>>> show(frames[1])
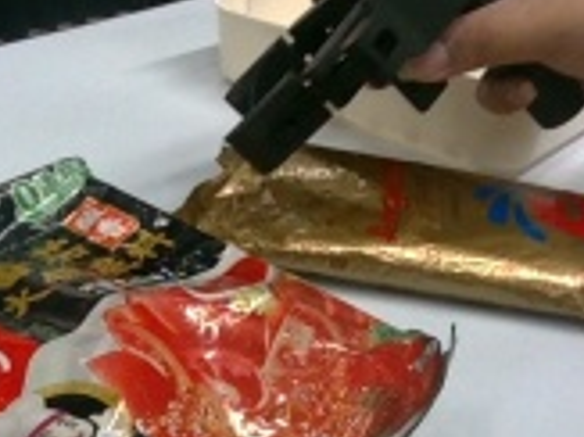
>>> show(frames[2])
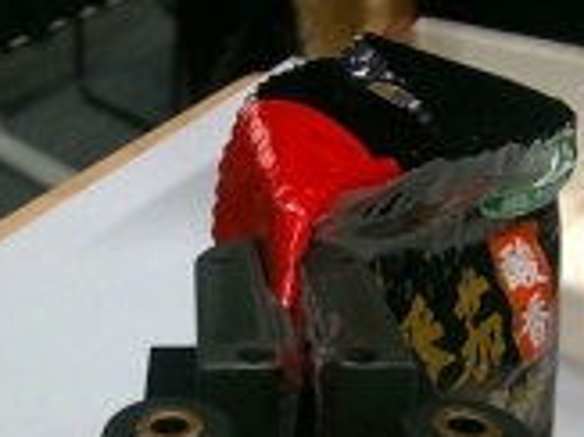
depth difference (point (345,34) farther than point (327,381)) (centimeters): 36
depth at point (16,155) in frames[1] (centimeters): 41
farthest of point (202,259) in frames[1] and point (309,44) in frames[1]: point (309,44) in frames[1]
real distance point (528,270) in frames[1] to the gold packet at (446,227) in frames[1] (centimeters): 4
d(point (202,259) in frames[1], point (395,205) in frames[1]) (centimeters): 9
